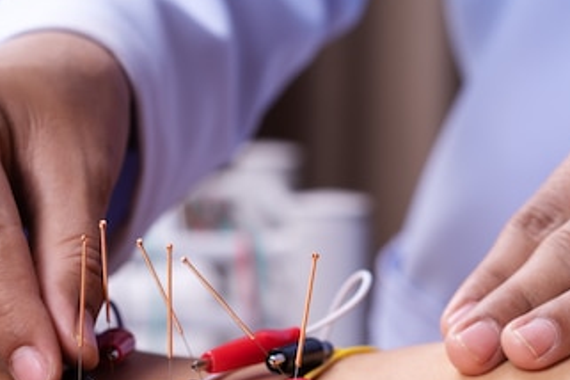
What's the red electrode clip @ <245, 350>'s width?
0.8 cm
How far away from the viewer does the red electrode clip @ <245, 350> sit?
48.2 cm
